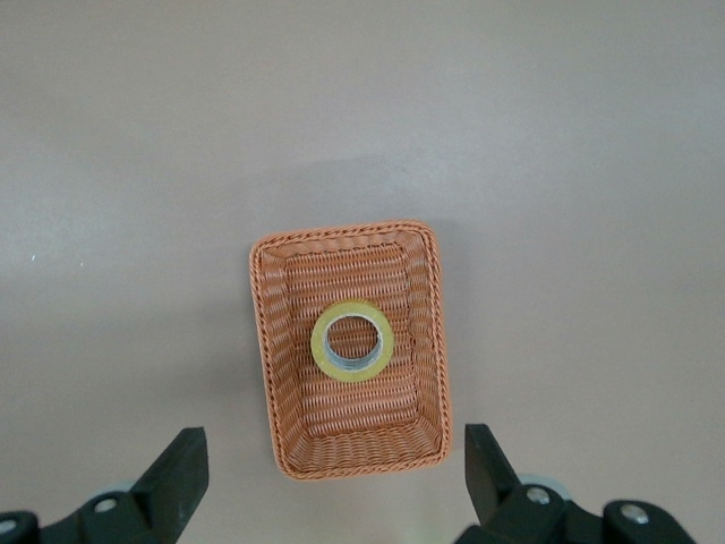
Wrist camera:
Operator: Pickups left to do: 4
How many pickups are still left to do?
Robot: 4 pickups
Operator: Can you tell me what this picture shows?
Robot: A roll of yellowish tape sits in a rectangular orange-brown woven basket on a plain grey surface, with two dark gripper fingers at the bottom edge of the view.
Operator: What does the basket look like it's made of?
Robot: It seems to be woven from wicker or a wicker-like plastic.
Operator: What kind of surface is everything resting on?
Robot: It's a plain, smooth, light grey surface with a slight sheen.
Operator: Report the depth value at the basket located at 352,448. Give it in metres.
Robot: 0.631
